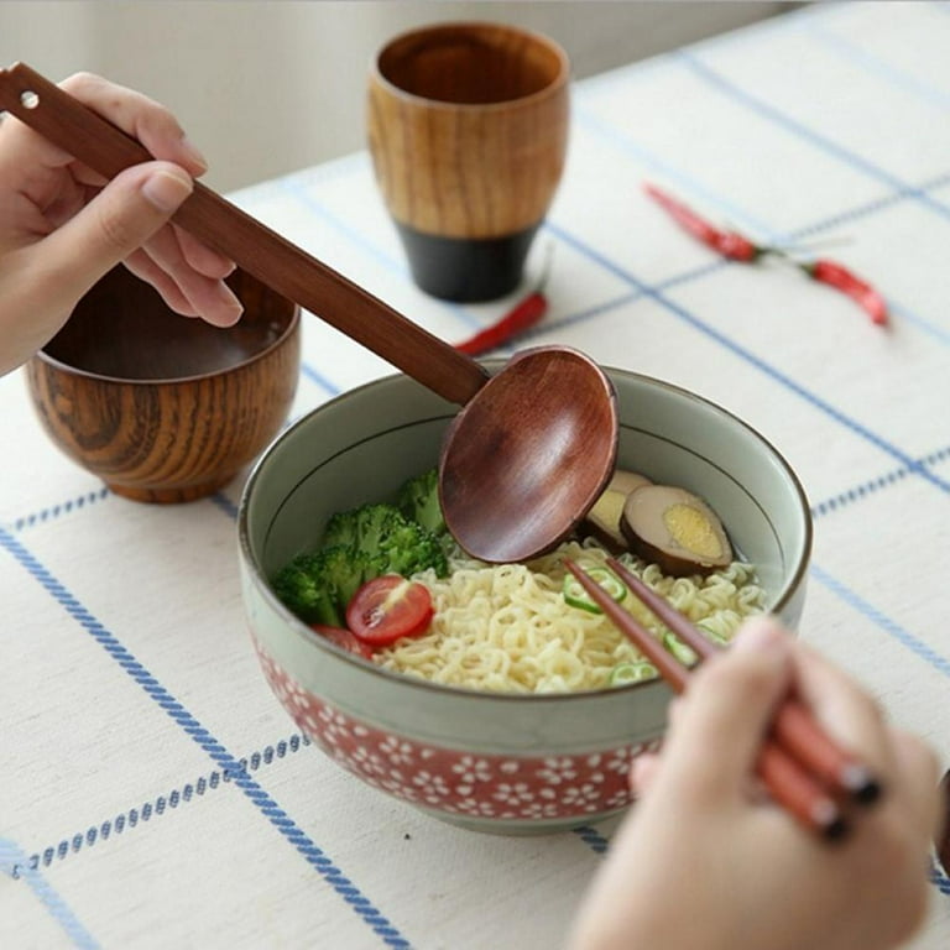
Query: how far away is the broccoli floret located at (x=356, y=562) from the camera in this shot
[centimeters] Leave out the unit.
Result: 76.5
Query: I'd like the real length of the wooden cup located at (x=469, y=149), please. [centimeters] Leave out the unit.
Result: 11.3
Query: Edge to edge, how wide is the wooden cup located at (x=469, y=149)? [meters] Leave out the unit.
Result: 0.079
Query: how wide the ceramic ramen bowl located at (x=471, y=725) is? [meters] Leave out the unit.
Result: 0.163
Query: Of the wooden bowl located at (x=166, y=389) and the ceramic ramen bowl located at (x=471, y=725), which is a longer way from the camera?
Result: wooden bowl
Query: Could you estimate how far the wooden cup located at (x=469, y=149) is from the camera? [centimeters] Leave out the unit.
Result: 95.9
